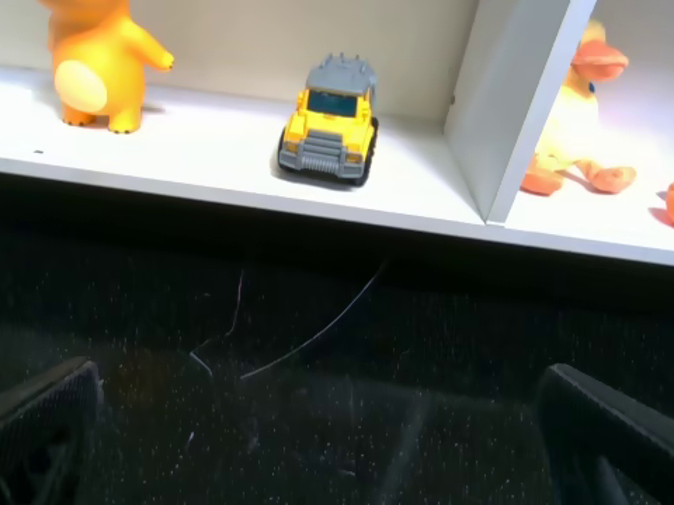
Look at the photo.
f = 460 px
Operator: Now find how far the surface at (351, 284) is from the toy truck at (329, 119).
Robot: 14.6 cm
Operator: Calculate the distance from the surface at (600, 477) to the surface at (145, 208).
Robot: Roughly 42.8 cm.
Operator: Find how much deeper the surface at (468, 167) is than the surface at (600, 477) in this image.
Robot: 27.5 cm behind.
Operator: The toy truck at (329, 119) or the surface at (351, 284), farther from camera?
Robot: Farther: the surface at (351, 284)
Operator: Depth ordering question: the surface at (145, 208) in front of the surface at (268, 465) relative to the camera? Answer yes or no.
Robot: no
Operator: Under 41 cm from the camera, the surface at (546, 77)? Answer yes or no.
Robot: yes
